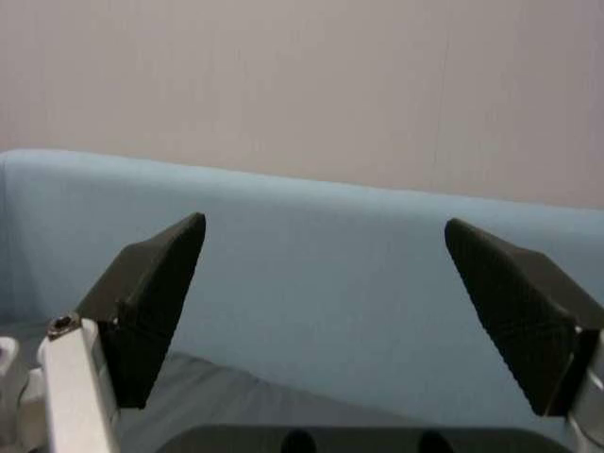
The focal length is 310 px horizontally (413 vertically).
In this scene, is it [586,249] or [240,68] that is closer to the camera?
[586,249]

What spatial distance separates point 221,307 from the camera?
753 mm

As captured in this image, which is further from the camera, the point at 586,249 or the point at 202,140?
the point at 202,140

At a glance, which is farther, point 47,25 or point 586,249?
point 47,25

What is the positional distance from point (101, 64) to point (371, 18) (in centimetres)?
75.2

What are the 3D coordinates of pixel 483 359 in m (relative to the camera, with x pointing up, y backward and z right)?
(-0.190, -0.605, 0.367)

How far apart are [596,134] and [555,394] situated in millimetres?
778

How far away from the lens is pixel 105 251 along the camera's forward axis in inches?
34.01

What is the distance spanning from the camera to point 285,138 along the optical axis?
0.78 meters

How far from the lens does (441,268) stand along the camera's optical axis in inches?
23.89

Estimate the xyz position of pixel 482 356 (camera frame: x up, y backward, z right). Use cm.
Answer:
(-18.6, -60.4, 36.5)

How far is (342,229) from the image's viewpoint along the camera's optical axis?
655 mm

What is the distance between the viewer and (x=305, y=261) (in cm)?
68.5

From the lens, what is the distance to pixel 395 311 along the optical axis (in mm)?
640

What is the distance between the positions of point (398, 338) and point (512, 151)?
39.7 centimetres

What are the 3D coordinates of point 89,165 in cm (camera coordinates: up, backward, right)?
(14.1, -87.0, -59.8)

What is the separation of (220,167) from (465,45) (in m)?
0.63

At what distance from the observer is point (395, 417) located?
66.3 cm

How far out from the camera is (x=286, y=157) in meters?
0.79

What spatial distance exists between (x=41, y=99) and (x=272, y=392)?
97.3cm

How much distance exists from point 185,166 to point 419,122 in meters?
0.59
